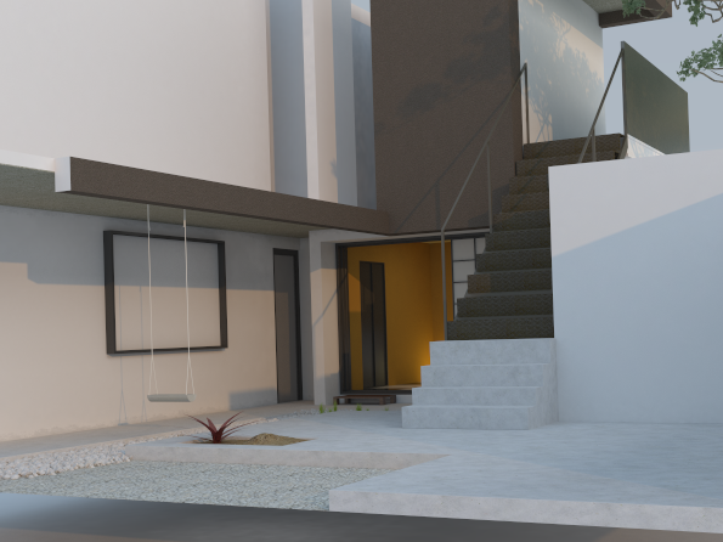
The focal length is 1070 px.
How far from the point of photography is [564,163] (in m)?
11.6

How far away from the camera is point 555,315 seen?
9.36 metres

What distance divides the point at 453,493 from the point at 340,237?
803 centimetres

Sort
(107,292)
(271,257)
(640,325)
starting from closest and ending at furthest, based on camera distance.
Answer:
(640,325) → (107,292) → (271,257)

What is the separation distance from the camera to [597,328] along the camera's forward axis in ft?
30.1

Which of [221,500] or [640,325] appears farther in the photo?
[640,325]

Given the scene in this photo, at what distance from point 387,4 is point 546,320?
16.3 ft

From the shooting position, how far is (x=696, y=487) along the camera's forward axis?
5.36 meters

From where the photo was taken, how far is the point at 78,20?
439 inches

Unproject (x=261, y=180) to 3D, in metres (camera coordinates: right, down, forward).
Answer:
(-1.27, -1.16, 13.87)

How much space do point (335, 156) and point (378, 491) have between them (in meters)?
8.69

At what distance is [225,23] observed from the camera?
13.4 meters

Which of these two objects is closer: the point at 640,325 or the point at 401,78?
the point at 640,325

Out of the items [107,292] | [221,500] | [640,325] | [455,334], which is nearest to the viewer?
[221,500]

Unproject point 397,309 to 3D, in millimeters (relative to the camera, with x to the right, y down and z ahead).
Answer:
(519, 544, 15192)

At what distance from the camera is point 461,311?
33.7 feet

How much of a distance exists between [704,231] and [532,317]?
1845 millimetres

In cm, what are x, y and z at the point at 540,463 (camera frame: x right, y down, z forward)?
(110, 119, 653)

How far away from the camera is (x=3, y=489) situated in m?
7.12

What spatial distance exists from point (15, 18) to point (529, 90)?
5609 millimetres

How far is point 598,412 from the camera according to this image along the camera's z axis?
9.14 m

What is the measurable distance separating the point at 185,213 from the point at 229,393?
2754 mm

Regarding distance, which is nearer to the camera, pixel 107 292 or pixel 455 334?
pixel 455 334
